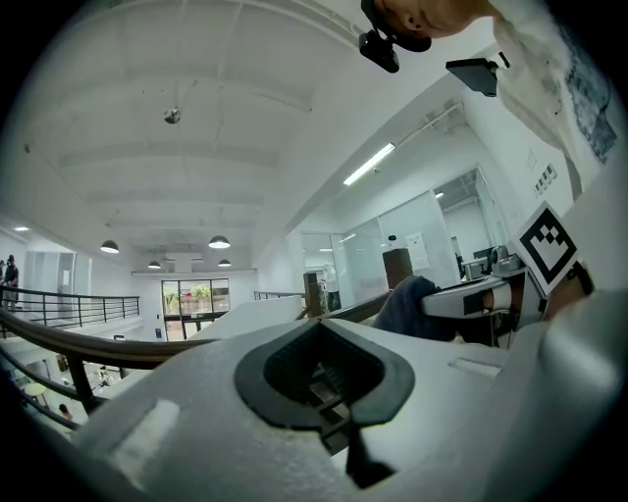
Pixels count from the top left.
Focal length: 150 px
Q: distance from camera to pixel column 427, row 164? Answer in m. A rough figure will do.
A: 2.1
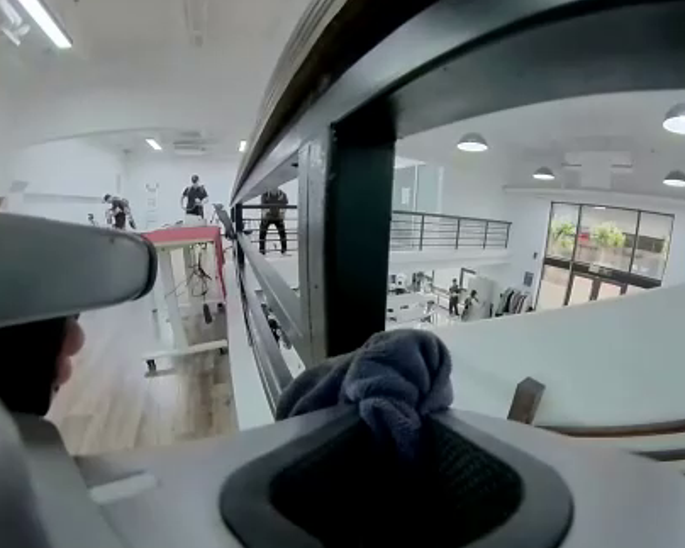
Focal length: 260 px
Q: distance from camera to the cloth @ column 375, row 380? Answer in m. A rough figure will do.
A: 0.1
